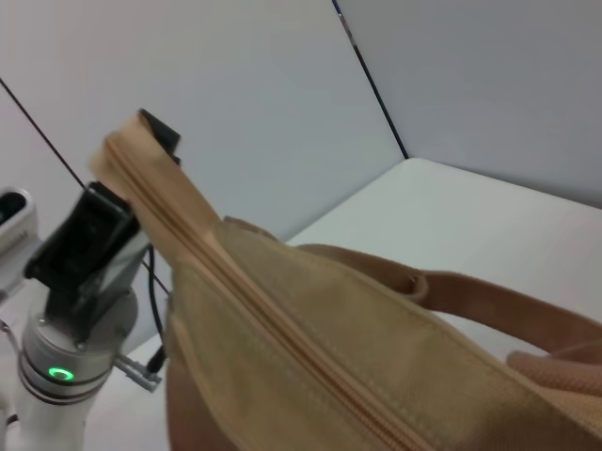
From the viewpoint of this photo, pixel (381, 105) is 0.824 metres away.
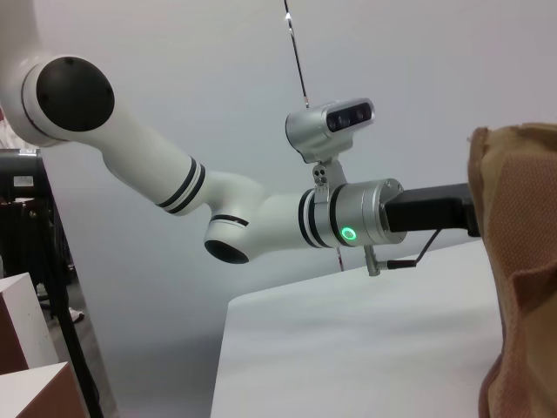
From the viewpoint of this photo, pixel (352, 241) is 0.531 metres away.
